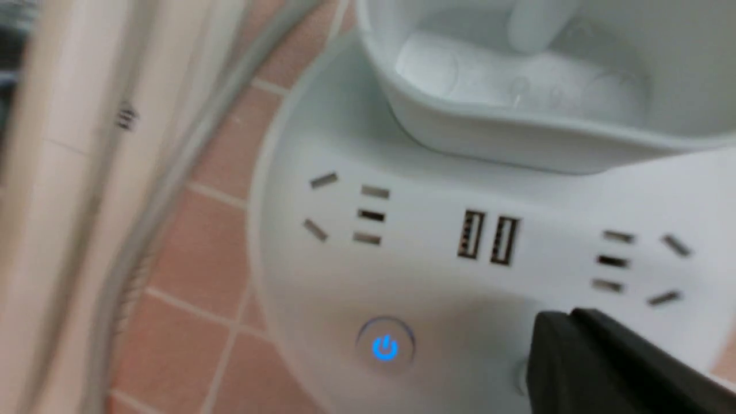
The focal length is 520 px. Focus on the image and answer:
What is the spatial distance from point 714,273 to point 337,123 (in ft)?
0.342

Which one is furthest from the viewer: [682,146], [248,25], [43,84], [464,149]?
[248,25]

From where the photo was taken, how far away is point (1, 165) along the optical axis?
0.144 meters

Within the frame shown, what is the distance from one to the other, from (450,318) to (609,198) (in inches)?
2.01

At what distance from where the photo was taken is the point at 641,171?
132 millimetres

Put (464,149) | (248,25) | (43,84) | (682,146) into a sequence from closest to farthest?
(682,146) → (464,149) → (43,84) → (248,25)

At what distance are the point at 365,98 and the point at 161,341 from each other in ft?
0.365

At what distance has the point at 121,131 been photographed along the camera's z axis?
0.170m

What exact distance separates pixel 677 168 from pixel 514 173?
4.0 cm

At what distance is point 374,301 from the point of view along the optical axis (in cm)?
14.1

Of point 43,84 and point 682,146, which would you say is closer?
point 682,146

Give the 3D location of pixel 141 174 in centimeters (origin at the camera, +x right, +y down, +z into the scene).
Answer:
(-7.9, -1.4, 17.3)

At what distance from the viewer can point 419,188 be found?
5.44 inches

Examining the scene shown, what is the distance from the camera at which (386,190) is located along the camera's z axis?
0.139m

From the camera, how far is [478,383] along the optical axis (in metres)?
0.140

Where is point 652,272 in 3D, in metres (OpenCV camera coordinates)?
(0.070, 0.014, 0.134)

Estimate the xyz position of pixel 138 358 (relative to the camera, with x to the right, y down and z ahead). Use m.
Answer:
(-0.083, 0.049, 0.181)

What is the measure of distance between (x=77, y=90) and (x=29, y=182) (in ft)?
0.097

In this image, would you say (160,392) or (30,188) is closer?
(30,188)

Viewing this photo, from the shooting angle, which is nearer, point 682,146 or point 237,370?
point 682,146

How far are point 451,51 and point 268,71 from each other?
0.210 feet

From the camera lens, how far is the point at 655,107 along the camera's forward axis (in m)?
0.133

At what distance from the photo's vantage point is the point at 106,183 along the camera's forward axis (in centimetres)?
17.2
